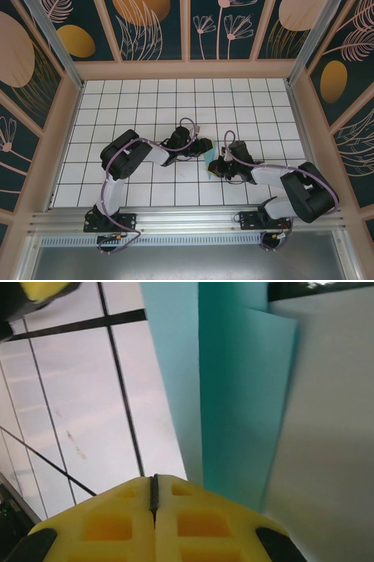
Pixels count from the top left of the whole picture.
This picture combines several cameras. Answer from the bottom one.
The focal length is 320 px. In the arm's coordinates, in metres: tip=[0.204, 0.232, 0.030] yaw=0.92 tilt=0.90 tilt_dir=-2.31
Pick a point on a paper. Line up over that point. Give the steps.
Paper: at (237, 357)
Spot straight below the gripper: (181, 478)
Offset right in the picture: about 0.015 m
Offset up in the picture: about 0.043 m
Picture right, in the arm's axes = (cos(yaw), sin(yaw)) = (cos(0.92), sin(0.92)) = (0.606, 0.796)
Picture up, in the arm's axes = (-sin(yaw), cos(yaw)) = (-0.796, 0.606)
Move = offset right * picture right + offset up * picture up = 0.015 * (0.606, 0.796) + 0.043 * (-0.796, 0.606) = (-0.025, 0.038) m
Target = tip + move = (0.204, 0.232) + (-0.025, 0.038) = (0.179, 0.270) m
Distance to move = sqrt((-0.025)^2 + 0.038^2) = 0.045 m
Lined up before the move (within 0.02 m)? 0.045 >= 0.02, so no
